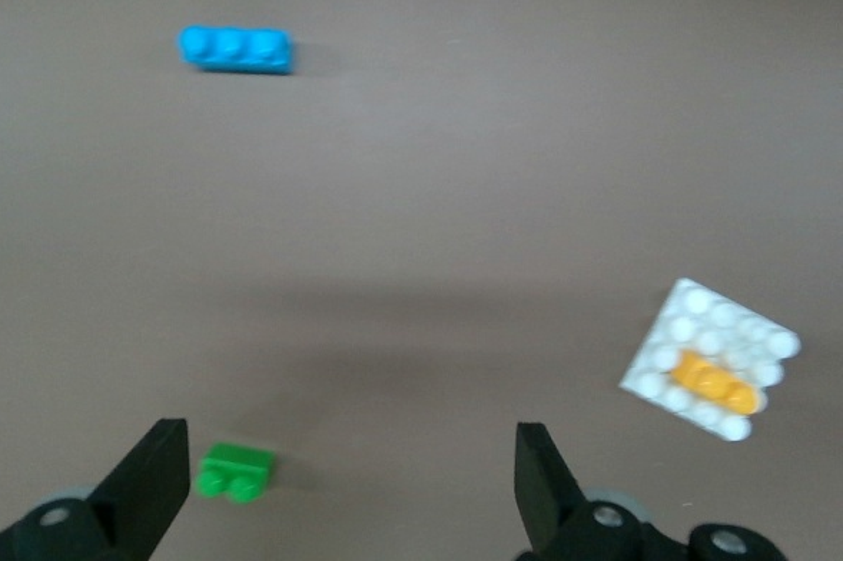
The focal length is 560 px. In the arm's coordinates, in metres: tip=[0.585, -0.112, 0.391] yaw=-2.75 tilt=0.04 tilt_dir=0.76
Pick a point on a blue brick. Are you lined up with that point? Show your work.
Blue brick: at (218, 49)
Going straight down, the gripper lands at: (395, 244)
Error right in the picture: about -0.157 m
Error up in the picture: about 0.187 m
Picture right, in the arm's axes = (cos(yaw), sin(yaw)) = (cos(-2.75), sin(-2.75)) = (-0.924, -0.382)
Picture up, in the arm's axes = (-sin(yaw), cos(yaw)) = (0.382, -0.924)
Move = error right * picture right + error up * picture up = -0.157 * (-0.924, -0.382) + 0.187 * (0.382, -0.924) = (0.217, -0.113) m
Target = tip + move = (0.585, -0.112) + (0.217, -0.113) = (0.802, -0.225) m
Distance to move = sqrt(0.217^2 + (-0.113)^2) = 0.245 m
Lined up (within 0.02 m)? 0.245 >= 0.02, so no
